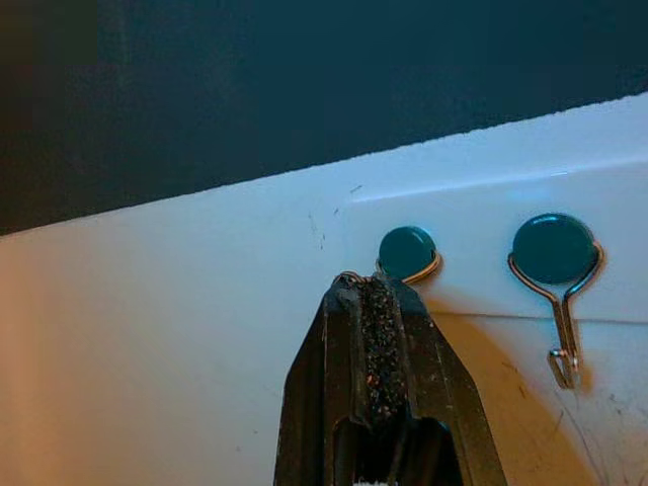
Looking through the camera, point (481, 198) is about 12.4 centimetres away.
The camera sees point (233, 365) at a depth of 19.7 centimetres.
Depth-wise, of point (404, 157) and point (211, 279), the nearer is point (404, 157).
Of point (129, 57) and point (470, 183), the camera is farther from point (129, 57).
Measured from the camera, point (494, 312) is 12.2 centimetres away.
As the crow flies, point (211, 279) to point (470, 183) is 12.8 centimetres.
